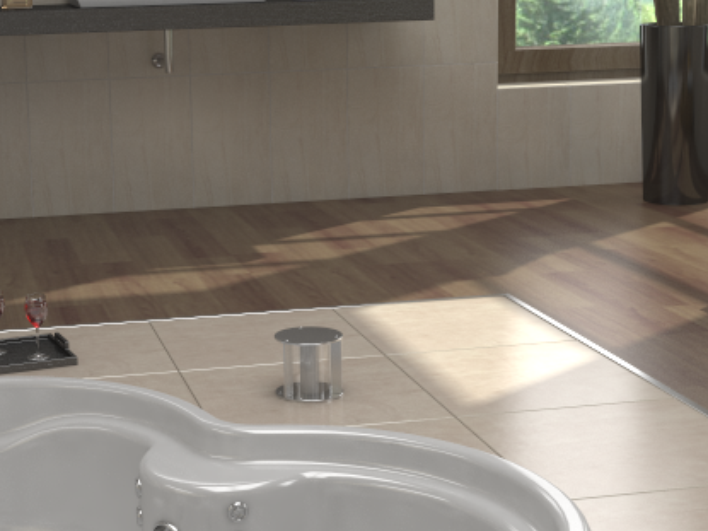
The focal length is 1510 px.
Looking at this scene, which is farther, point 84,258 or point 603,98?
point 603,98

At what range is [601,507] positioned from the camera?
105 inches

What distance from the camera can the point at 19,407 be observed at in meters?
3.38

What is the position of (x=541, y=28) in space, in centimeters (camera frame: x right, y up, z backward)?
(75, 95, -613)

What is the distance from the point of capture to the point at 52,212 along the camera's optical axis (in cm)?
555

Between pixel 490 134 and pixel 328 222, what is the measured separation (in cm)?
93

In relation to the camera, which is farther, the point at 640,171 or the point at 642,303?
the point at 640,171

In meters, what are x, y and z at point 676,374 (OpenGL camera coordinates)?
(0.72, -0.24, -3.48)

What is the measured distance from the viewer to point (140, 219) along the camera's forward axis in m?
5.47

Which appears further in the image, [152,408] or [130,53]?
[130,53]

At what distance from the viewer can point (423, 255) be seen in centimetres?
480

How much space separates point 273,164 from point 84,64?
2.68 feet

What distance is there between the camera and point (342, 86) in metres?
5.76

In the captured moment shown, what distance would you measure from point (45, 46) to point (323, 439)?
9.38 ft

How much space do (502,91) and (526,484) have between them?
3.38m

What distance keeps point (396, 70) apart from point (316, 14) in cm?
71

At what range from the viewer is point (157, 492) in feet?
9.69

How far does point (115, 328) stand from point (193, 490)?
1079 millimetres

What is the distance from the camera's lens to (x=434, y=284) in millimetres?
4392

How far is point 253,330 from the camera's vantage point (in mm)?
3884

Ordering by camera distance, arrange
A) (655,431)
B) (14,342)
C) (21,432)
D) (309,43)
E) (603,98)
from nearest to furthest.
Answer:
(655,431) < (21,432) < (14,342) < (309,43) < (603,98)

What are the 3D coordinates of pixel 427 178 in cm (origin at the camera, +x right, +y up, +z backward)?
(28, 34, -592)

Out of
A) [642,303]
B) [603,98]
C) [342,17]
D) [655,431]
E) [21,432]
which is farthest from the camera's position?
[603,98]
